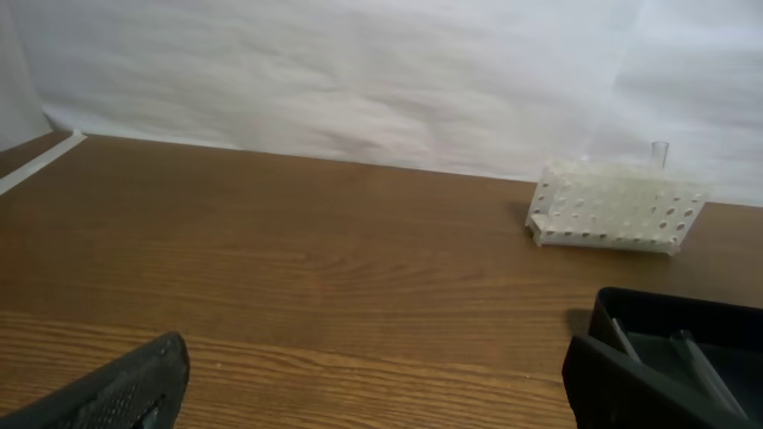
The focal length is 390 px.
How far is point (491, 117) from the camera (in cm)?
58.2
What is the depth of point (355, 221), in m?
0.478
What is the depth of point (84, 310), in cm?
31.9
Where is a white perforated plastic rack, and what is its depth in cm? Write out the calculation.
Position in the image: (605, 204)
Edge pixels: (614, 246), (620, 165)
Apparent span = √((620 - 614)² + (246 - 165)²) = 81 px
Real span ≈ 9.7 cm
Distance = focal length × real span / apparent span = 390 × 9.7 / 81 = 46.7 cm
